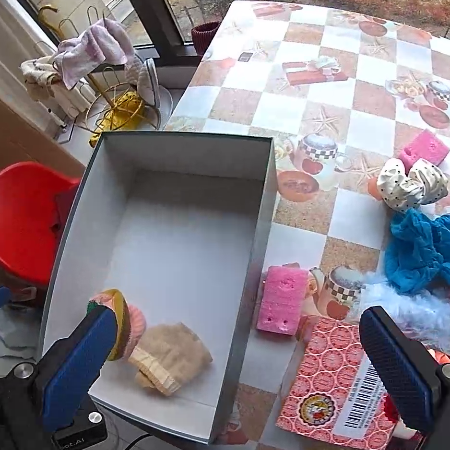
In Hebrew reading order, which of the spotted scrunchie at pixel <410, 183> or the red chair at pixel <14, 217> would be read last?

the red chair

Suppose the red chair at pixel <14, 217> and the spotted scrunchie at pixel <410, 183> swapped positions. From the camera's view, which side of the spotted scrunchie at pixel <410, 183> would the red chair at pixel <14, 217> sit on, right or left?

right

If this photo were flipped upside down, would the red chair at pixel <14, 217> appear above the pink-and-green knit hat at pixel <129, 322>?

no

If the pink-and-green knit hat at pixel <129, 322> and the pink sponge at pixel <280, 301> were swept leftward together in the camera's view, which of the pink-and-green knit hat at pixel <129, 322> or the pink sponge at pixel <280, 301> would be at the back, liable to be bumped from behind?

the pink sponge

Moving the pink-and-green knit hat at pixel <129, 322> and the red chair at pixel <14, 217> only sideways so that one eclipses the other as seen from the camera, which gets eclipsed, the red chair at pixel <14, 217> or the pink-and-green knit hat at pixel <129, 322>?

the red chair

